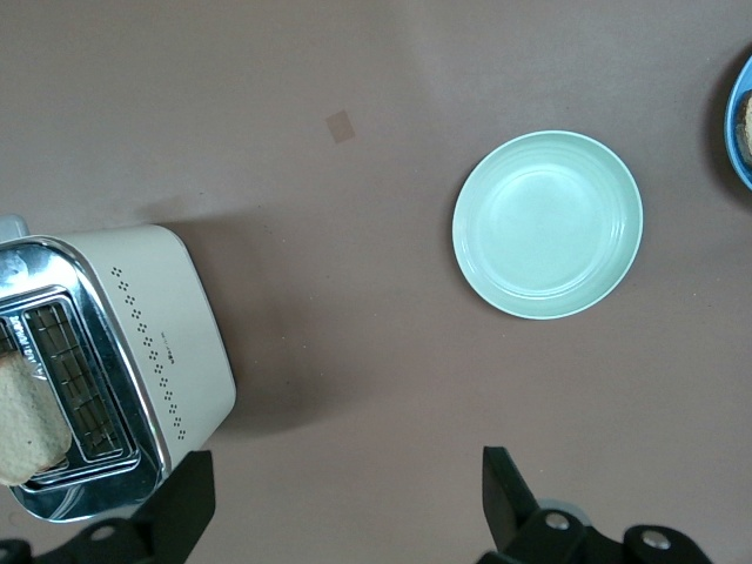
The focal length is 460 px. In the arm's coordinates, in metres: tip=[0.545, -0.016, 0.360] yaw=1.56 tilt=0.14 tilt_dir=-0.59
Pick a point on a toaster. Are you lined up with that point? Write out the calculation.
Toaster: at (106, 310)
Spot straight below the gripper: (395, 275)
Offset right in the image ≈ -0.226 m
Offset up in the image ≈ 0.005 m (measured parallel to the ground, though from here the point appears below the landing spot)
Image right, in the arm's axes = (cos(yaw), sin(yaw)) = (cos(1.56), sin(1.56)) = (0.011, 1.000)
Image up, in the arm's axes = (-sin(yaw), cos(yaw)) = (-1.000, 0.011)
Move = offset right × image right + offset up × image up = -0.226 × (0.011, 1.000) + 0.005 × (-1.000, 0.011) = (-0.007, -0.226) m
Target = tip + move = (0.545, -0.016) + (-0.007, -0.226) = (0.538, -0.242) m
Length of the move = √((-0.007)² + (-0.226)²) = 0.226 m
Lined up (within 0.02 m)? 0.226 ≥ 0.02, so no
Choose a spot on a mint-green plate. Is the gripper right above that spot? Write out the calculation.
Mint-green plate: at (546, 228)
Spot straight below the gripper: (395, 275)
Offset right in the image ≈ 0.166 m
Offset up in the image ≈ 0.054 m
Image right, in the arm's axes = (cos(yaw), sin(yaw)) = (cos(1.56), sin(1.56)) = (0.011, 1.000)
Image up, in the arm's axes = (-sin(yaw), cos(yaw)) = (-1.000, 0.011)
Move = offset right × image right + offset up × image up = 0.166 × (0.011, 1.000) + 0.054 × (-1.000, 0.011) = (-0.052, 0.167) m
Target = tip + move = (0.545, -0.016) + (-0.052, 0.167) = (0.493, 0.151) m
Length of the move = √((-0.052)² + 0.167²) = 0.175 m
Lined up (within 0.02 m)? 0.175 ≥ 0.02, so no
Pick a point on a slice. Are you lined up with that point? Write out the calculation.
Slice: at (35, 431)
Spot straight below the gripper: (395, 275)
Offset right in the image ≈ -0.294 m
Offset up in the image ≈ -0.097 m
Image right, in the arm's axes = (cos(yaw), sin(yaw)) = (cos(1.56), sin(1.56)) = (0.011, 1.000)
Image up, in the arm's axes = (-sin(yaw), cos(yaw)) = (-1.000, 0.011)
Move = offset right × image right + offset up × image up = -0.294 × (0.011, 1.000) + (-0.097) × (-1.000, 0.011) = (0.094, -0.295) m
Target = tip + move = (0.545, -0.016) + (0.094, -0.295) = (0.639, -0.311) m
Length of the move = √(0.094² + (-0.295)²) = 0.310 m
Lined up (within 0.02 m)? 0.310 ≥ 0.02, so no
